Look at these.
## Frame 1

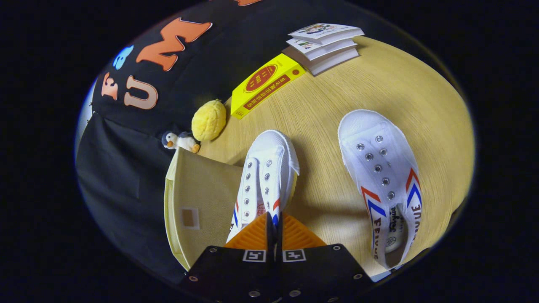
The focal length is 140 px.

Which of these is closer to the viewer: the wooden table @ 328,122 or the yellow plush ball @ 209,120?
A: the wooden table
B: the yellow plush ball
A
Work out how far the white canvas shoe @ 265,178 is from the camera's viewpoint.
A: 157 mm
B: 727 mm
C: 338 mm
A
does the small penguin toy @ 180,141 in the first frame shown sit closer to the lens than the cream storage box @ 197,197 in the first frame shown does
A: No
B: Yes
A
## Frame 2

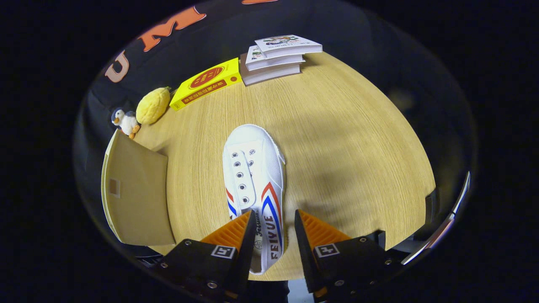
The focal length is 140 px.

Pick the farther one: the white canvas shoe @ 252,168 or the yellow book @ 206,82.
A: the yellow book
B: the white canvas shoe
A
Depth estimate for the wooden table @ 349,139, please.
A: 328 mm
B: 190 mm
B
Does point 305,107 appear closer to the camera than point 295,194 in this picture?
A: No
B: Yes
A
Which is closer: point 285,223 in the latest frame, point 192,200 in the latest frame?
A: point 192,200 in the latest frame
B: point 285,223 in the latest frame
B
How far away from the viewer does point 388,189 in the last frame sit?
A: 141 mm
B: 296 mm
A
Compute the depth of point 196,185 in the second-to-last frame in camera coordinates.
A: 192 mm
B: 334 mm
A
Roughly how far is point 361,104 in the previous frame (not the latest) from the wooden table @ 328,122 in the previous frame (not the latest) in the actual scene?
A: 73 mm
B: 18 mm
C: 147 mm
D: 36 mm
A
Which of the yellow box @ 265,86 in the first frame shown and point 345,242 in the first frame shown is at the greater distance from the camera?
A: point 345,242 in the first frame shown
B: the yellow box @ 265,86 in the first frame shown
B
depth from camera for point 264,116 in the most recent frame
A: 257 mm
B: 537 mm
A
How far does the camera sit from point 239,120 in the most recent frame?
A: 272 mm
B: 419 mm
A
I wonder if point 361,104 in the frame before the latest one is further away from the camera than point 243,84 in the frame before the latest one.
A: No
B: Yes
A
